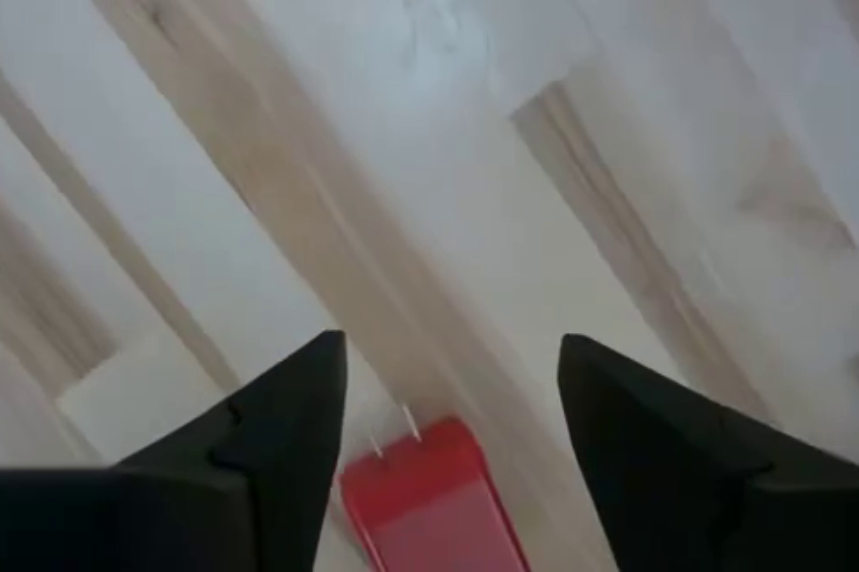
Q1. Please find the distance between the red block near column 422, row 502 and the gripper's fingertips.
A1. Estimated at 7.9 centimeters.

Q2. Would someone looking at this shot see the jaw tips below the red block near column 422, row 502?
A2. No.

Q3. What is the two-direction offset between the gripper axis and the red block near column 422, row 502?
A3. You'd move 0.4 centimeters to the left and 7.0 centimeters down.

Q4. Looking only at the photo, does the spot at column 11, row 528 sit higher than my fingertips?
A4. No.

